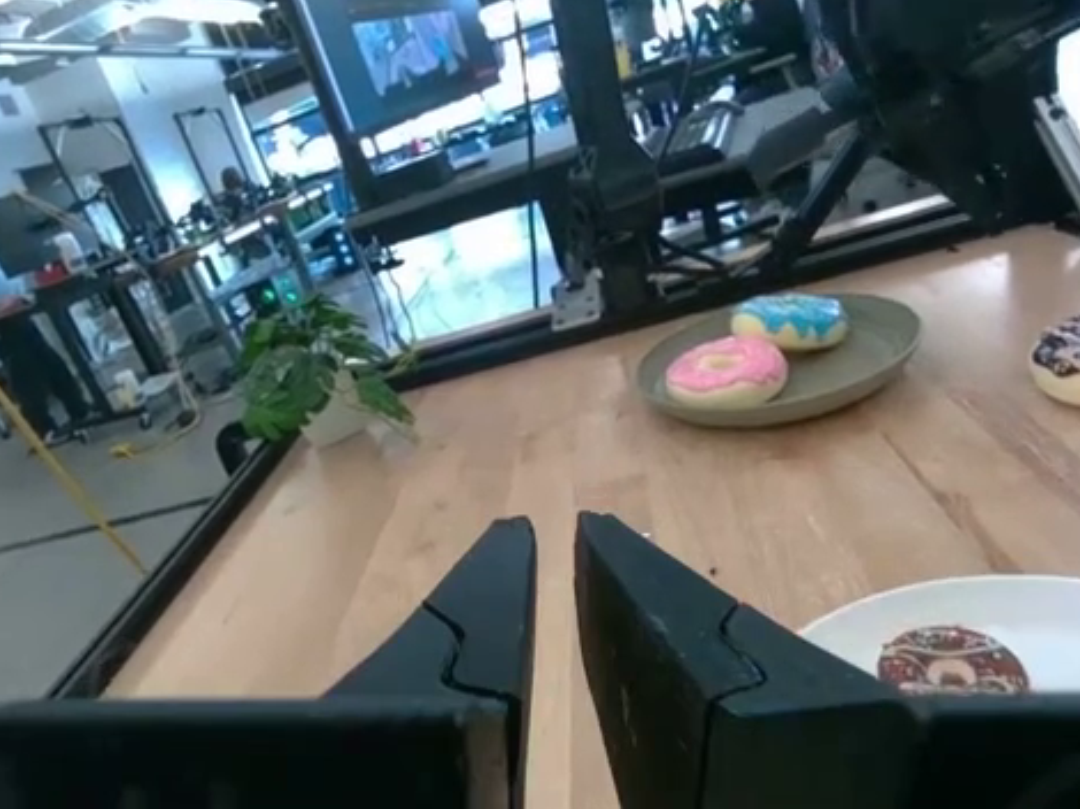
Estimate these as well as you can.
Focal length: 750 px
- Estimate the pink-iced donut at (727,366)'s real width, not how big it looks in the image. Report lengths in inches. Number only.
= 3.2
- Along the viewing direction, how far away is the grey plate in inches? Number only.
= 18.9
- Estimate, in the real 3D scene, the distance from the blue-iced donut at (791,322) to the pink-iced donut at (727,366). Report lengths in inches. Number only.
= 2.3
